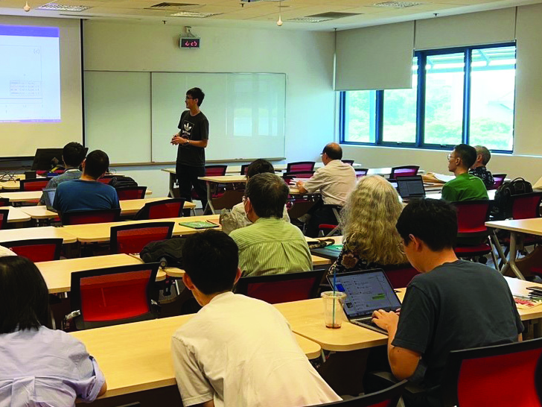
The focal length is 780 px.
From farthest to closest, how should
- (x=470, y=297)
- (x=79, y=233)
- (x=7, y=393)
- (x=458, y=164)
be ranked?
(x=458, y=164) → (x=79, y=233) → (x=470, y=297) → (x=7, y=393)

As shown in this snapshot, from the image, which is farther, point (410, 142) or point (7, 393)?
point (410, 142)

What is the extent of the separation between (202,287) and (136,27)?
10869mm

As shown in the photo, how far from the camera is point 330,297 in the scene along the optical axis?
3301 millimetres

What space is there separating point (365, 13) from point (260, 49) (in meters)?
2.65

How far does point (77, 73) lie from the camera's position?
1215 centimetres

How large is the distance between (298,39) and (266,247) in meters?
10.9

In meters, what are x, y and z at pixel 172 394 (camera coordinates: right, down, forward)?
(-0.41, 0.80, 3.25)

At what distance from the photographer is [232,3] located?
1048cm

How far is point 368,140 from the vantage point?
14586mm

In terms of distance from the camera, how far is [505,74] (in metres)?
11.8

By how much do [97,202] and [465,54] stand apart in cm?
797

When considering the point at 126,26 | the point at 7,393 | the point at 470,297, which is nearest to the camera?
the point at 7,393

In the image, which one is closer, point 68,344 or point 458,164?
point 68,344

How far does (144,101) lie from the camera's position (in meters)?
13.0

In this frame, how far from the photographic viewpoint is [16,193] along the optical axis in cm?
808

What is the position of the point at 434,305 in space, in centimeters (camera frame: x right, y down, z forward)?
(58, 36, 279)

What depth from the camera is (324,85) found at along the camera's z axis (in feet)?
48.7

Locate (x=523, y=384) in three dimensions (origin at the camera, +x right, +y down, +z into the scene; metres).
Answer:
(0.89, 0.64, 2.81)

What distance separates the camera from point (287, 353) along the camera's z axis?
7.46ft

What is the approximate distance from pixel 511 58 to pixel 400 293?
8726 mm

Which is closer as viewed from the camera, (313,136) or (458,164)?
(458,164)

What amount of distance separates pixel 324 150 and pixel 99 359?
5.94 meters
